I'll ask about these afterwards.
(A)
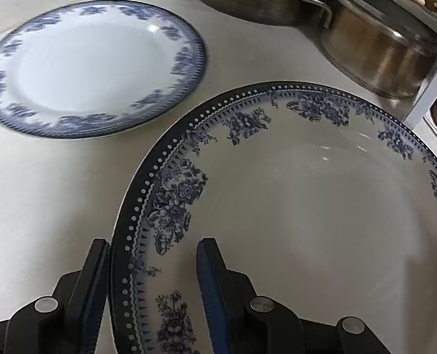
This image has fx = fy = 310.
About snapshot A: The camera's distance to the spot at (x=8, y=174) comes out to 18 cm.
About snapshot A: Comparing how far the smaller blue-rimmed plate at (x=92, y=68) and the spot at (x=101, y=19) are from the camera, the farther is the spot at (x=101, y=19).
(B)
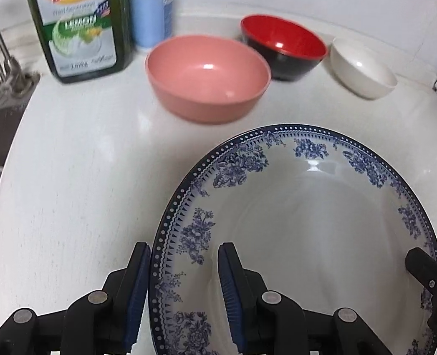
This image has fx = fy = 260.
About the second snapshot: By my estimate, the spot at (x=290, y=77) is 31 cm from the camera.
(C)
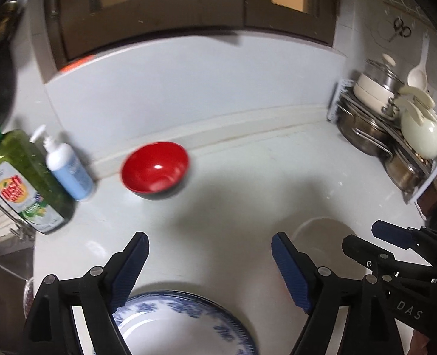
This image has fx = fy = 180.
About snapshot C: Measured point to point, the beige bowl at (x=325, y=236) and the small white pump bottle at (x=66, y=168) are 44 cm apart.
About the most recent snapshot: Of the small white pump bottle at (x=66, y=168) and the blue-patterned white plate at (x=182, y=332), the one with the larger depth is the small white pump bottle.
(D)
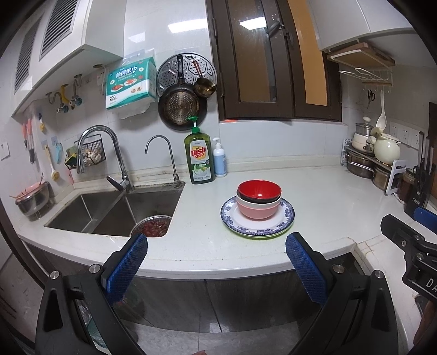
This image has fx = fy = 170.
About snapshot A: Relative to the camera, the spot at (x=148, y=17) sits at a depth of 30 cm.
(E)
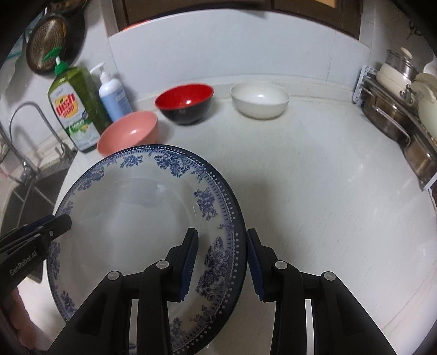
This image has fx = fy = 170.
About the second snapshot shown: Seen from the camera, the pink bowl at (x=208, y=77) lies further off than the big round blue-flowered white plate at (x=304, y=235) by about 14 cm.
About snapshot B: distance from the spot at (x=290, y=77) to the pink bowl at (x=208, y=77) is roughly 11 cm
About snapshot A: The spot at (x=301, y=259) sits 15 cm from the camera.
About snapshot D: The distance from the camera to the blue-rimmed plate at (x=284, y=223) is 41 cm.
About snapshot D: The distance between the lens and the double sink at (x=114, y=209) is 66 cm.
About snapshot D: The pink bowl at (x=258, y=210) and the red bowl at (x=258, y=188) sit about 10 cm from each other.
